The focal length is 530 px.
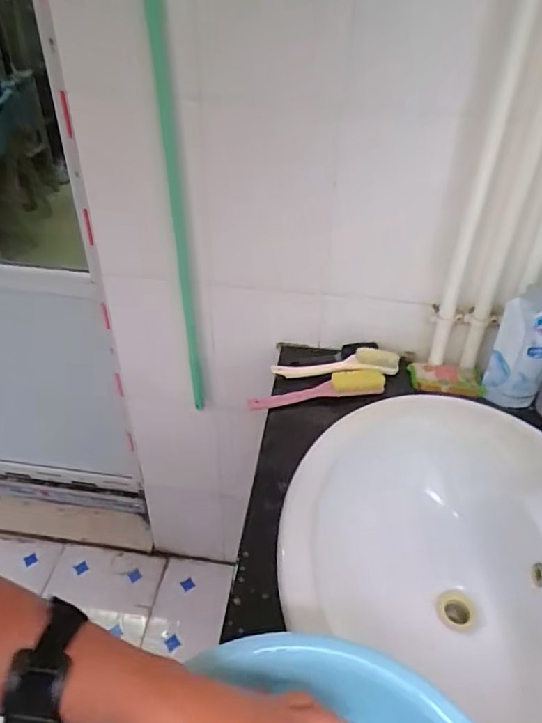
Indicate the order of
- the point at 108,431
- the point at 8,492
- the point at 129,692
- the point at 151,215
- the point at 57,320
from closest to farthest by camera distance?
the point at 129,692, the point at 151,215, the point at 57,320, the point at 108,431, the point at 8,492

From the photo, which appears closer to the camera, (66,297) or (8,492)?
(66,297)

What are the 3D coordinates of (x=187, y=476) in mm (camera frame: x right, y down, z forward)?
(-217, 296, 1369)

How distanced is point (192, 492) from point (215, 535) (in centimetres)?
13.4

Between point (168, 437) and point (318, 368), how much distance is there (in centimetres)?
58.7

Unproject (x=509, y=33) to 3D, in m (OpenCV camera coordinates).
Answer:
(0.271, -0.373, 0.602)

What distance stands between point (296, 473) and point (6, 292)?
0.817 meters

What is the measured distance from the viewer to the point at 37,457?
153.1 centimetres

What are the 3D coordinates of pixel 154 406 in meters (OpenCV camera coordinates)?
(-0.285, 0.110, 1.296)

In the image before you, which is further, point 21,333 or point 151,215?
point 21,333

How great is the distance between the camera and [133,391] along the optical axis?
1281mm

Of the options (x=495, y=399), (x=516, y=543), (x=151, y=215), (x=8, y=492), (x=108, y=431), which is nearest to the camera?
(x=516, y=543)

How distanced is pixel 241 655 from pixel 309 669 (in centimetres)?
5.8

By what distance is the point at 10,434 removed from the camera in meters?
1.495

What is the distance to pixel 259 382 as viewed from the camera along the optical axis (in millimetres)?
1125

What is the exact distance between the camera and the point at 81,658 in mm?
347

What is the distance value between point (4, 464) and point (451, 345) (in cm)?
132.5

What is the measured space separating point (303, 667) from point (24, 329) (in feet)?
3.450

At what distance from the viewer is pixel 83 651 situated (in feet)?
1.150

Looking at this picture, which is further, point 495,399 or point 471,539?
point 495,399

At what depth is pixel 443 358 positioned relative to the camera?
2.935ft

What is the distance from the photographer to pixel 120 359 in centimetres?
123.7

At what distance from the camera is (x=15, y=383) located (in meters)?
1.371
